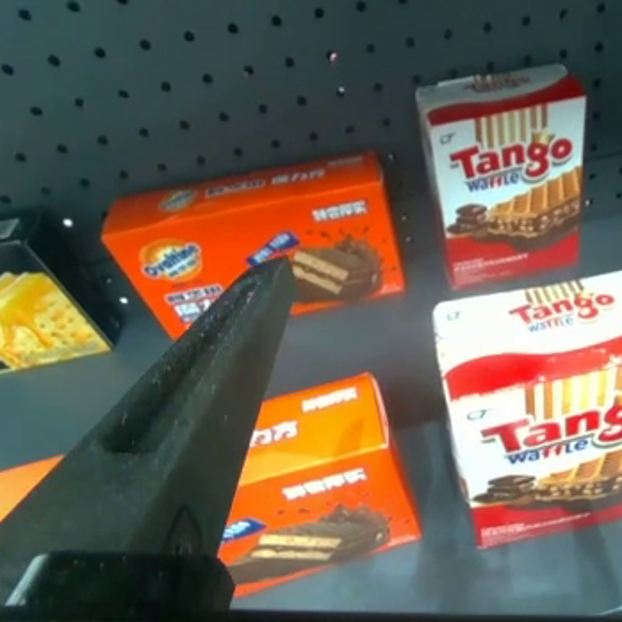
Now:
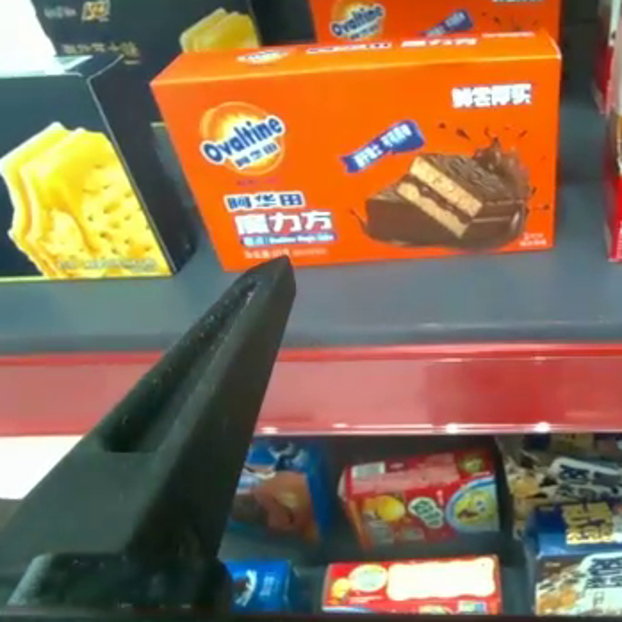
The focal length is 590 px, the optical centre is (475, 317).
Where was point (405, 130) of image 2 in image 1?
[239, 528]
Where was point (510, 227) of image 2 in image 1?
[373, 544]
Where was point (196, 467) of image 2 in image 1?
on the gripper
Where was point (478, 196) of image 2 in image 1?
[333, 540]
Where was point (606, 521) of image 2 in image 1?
out of view
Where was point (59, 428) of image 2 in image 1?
out of view
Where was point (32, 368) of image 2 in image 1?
out of view
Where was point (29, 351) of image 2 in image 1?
out of view
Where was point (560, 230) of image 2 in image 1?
[425, 507]
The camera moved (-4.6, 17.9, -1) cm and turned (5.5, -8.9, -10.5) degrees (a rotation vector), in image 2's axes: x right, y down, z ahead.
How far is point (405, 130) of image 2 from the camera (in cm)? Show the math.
Same point in image 1: (239, 528)
Lens distortion: small
With the camera's turn undone = (239, 528) rotated by (-5.5, 8.9, 10.5) degrees = (295, 542)
Shift in y = 542 - 130 = 412 px
Pixels from centre = 542 - 317 = 225 px
Depth = (focal length * move down - pixels from centre * move ahead) / shift = (590 * 17.9 - 225 * (-1)) / 412 = (10561 - (-225)) / 412 = 10786 / 412 = 26.2 cm
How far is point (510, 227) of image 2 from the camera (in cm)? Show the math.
Same point in image 1: (373, 544)
Lens distortion: small
With the camera's turn undone = (373, 544) rotated by (-5.5, 8.9, 10.5) degrees = (417, 591)
Shift in y = 591 - 227 = 364 px
Pixels from centre = 591 - 317 = 274 px
Depth = (focal length * move down - pixels from centre * move ahead) / shift = (590 * 17.9 - 274 * (-1)) / 364 = (10561 - (-274)) / 364 = 10835 / 364 = 29.8 cm
